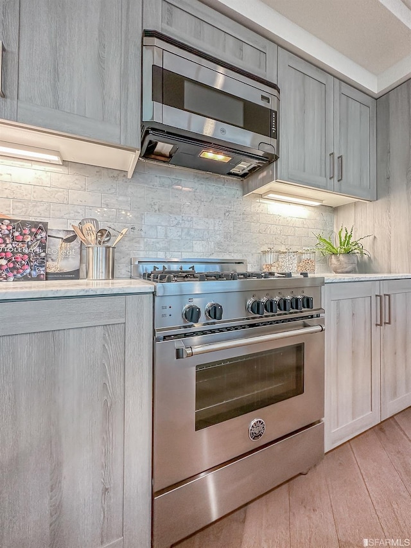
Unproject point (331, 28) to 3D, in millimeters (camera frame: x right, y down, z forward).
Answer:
(804, -1563, 1729)

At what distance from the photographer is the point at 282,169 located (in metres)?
1.69

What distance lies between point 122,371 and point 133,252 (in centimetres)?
83

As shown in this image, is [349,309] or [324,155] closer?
[349,309]

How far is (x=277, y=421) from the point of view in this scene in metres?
1.28

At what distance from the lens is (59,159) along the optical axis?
135 cm

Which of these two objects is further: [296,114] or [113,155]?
[296,114]

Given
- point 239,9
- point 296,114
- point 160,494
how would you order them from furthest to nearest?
point 296,114 → point 239,9 → point 160,494

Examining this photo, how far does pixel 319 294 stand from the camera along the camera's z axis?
1.43 meters

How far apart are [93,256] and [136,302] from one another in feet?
1.84

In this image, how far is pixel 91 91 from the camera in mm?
1156

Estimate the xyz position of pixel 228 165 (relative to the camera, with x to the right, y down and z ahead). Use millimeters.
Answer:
(143, -683, 1706)

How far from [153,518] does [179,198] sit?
5.17ft

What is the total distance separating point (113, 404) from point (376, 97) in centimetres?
283

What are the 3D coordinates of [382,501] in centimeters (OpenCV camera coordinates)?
(80, 103, 123)

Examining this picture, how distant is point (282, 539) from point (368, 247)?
2084mm

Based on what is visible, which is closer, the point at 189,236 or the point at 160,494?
the point at 160,494

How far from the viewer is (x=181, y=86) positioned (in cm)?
132

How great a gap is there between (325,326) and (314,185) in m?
0.96

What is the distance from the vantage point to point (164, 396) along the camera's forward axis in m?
1.00

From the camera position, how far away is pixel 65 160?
1438 mm

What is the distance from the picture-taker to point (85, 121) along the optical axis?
3.76ft

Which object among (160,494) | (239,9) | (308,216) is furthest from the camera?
(308,216)
